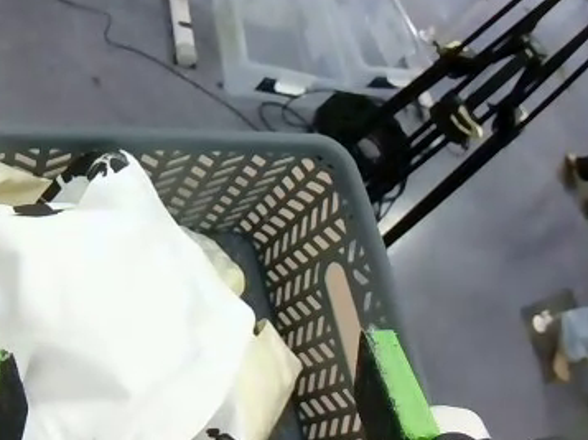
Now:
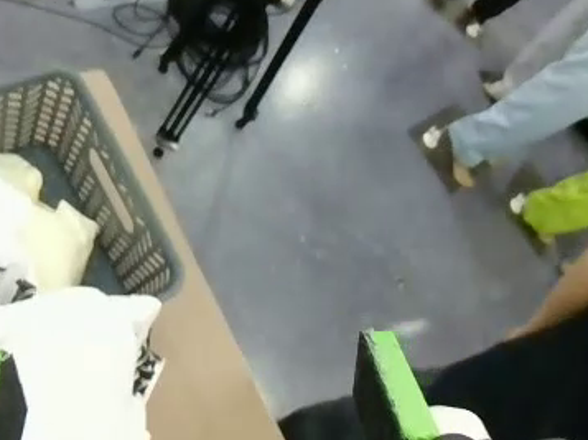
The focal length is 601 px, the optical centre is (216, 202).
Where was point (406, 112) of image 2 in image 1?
[521, 290]
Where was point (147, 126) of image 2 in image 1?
hidden
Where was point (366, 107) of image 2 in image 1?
[486, 275]
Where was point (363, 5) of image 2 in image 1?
[501, 168]
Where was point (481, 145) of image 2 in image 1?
out of view
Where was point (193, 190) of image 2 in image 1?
hidden
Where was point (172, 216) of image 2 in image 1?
hidden
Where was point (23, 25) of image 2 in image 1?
[166, 92]
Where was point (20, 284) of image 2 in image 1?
out of view
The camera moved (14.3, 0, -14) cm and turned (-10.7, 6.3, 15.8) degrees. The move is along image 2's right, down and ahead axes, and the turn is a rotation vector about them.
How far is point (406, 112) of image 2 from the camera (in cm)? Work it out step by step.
Same point in image 1: (521, 290)
Lens distortion: too large to triangulate
Depth by eye ~ 215.0 cm
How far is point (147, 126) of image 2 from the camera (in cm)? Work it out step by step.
Same point in image 1: hidden, so can't triangulate
Depth by eye ~ 169.9 cm
